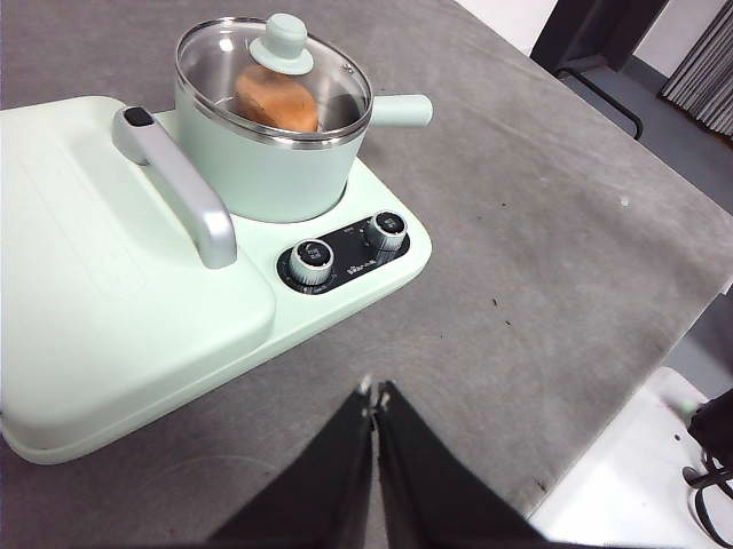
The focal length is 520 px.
Input: delta depth the small steamer located at [265, 166] vs the spot at pixel [363, 480] in inches?
Output: approximately 11.2 inches
Input: How far back from the lens is the orange-brown potato located at [277, 102] in inches?
Output: approximately 15.9 inches
Input: whether the flat mint-green grill cover located at [80, 275] is farther from the viewer than the spot at pixel [594, 515]
Return a boolean.
Output: false
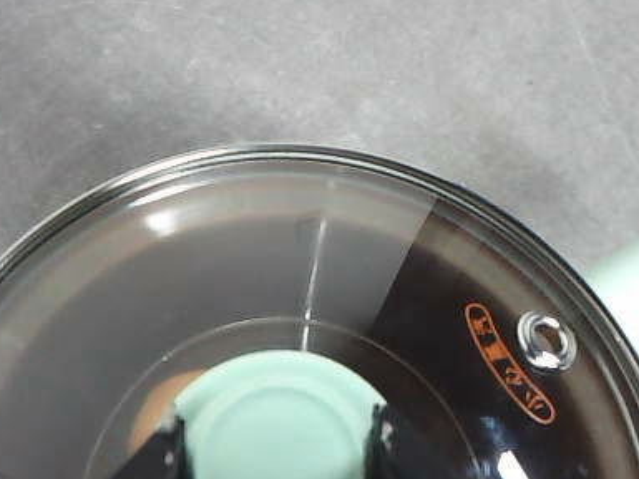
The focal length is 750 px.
Input: delta depth the spot at pixel [102, 201] vs the lid located at [284, 406] in inches?
Output: approximately 2.2 inches
Input: How far back from the lens is the spot at pixel [359, 103] in inches?
Output: approximately 14.0 inches
Input: whether the spot at pixel [87, 101] is farther from the viewer than the spot at pixel [470, 300]
Return a boolean.
Output: true
